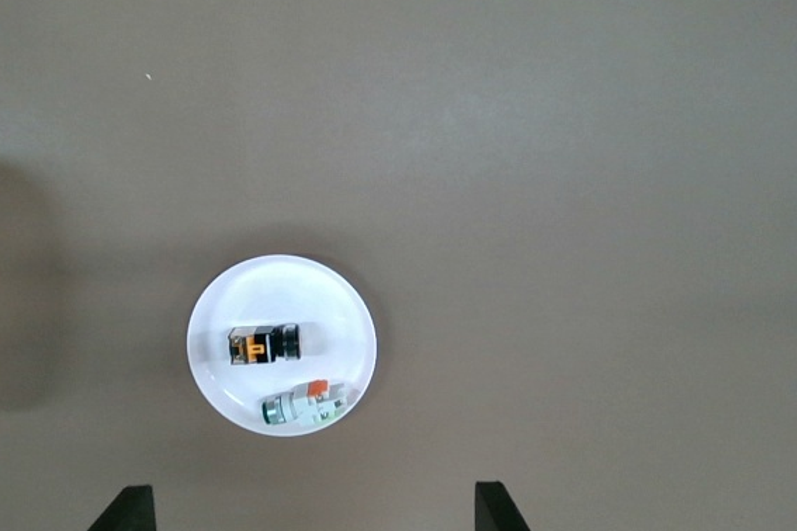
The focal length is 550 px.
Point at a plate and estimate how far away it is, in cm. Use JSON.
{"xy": [277, 290], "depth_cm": 53.1}
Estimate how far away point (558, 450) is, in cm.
56.7
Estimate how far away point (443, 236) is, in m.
0.52
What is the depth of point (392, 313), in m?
0.54
